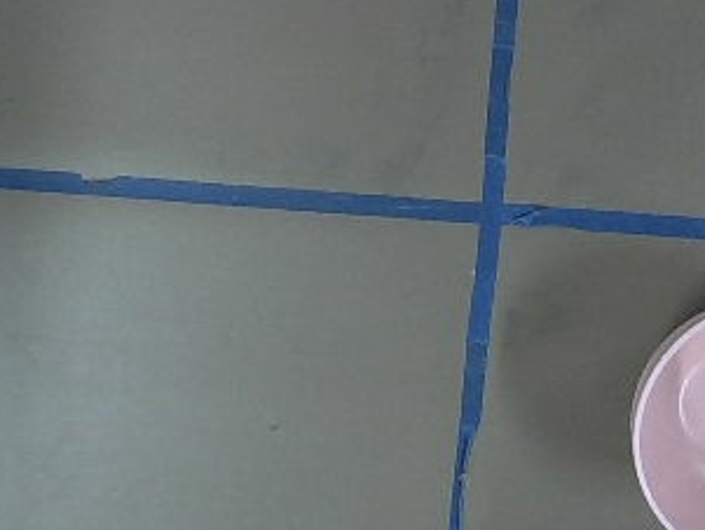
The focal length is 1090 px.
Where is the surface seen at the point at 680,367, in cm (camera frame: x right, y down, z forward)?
(15.3, 4.8, 50.8)

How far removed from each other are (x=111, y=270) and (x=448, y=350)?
0.161 metres

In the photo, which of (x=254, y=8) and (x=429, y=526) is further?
(x=429, y=526)

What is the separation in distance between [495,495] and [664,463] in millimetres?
80

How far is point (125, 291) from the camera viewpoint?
1.659ft

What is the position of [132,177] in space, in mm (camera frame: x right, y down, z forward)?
(-101, -40, 497)

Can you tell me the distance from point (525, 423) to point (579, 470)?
0.035 meters

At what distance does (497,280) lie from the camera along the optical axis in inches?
19.86

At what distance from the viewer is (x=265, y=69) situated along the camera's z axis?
0.490 m

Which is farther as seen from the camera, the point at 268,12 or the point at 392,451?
the point at 392,451

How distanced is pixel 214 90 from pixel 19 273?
0.124m

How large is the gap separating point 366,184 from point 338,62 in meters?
0.057

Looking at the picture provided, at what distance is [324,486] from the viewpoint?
0.520 meters

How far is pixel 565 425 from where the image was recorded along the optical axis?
1.692ft

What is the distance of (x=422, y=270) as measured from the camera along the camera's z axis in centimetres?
50.4

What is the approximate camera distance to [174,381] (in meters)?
0.512

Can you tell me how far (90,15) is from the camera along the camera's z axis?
0.486 meters

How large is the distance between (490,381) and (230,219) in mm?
143

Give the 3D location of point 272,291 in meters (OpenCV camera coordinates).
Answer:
(-0.037, 0.012, 0.505)

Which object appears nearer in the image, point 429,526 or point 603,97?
point 603,97

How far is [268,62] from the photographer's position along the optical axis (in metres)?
0.489
